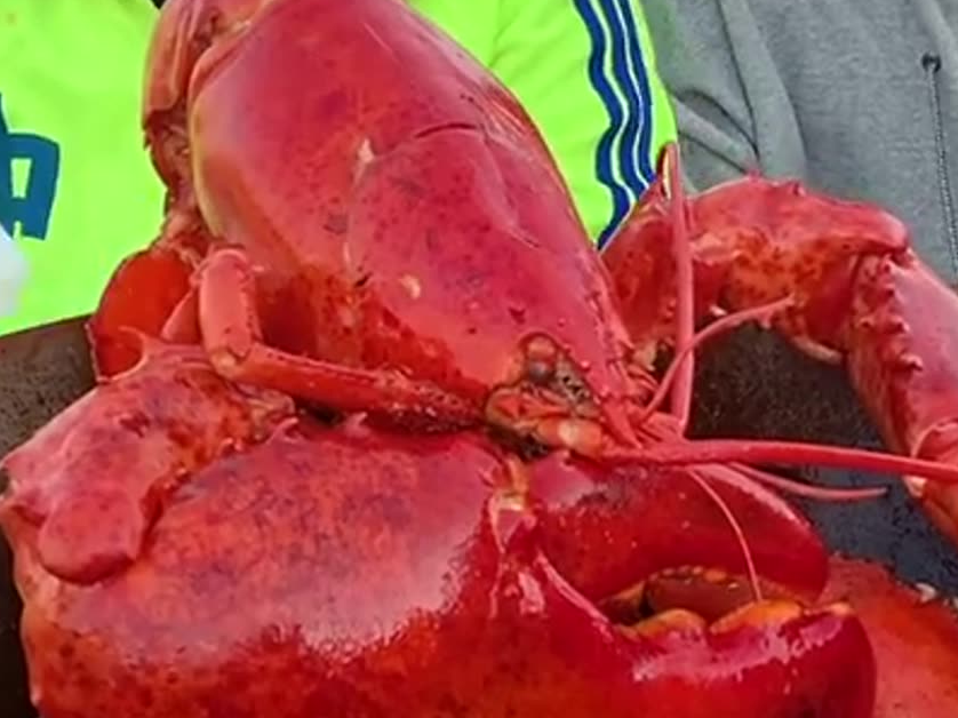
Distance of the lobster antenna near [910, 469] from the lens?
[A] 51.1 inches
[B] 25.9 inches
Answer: [A] 51.1 inches
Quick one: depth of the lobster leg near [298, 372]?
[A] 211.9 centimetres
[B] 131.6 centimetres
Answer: [B] 131.6 centimetres
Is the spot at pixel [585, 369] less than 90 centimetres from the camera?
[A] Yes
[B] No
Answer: [B] No
